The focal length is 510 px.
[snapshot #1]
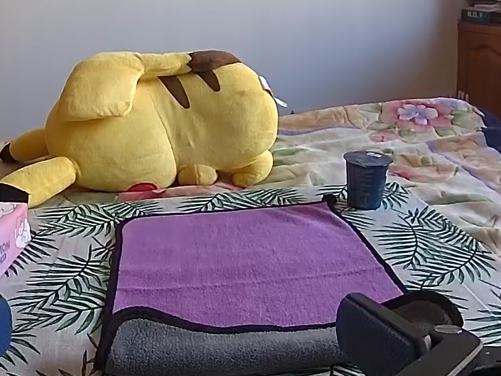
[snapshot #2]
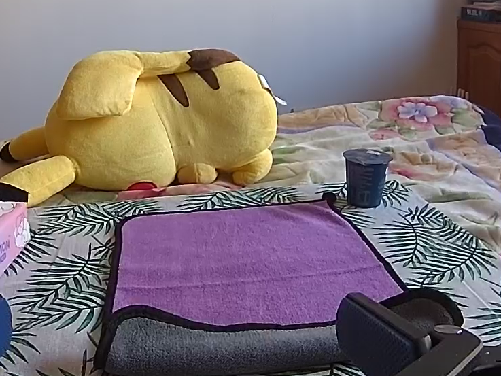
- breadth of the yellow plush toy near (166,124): 214 millimetres
